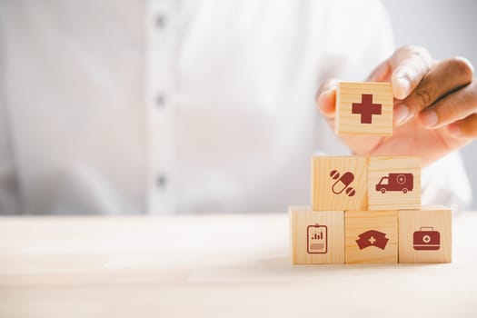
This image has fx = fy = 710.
The bottom row of blocks at pixel <371, 235> is how far from the camera? Use cm. Number only.
39.3
The wooden cube block at pixel <363, 108> is how far from the camera? Use cm. Number only.
38.9
The middle row of blocks at pixel <365, 183> is how far from the camera? Use cm. Number only.
39.2
width of the wooden cube block at pixel <363, 108>? Use cm. Number only.
3.0
Along whichever side is longest, how long is the bottom row of blocks at pixel <371, 235>? Use cm. Number only.
8.8
What's the span of the middle row of blocks at pixel <365, 183> along its longest direction? Use cm. Number only.
6.0
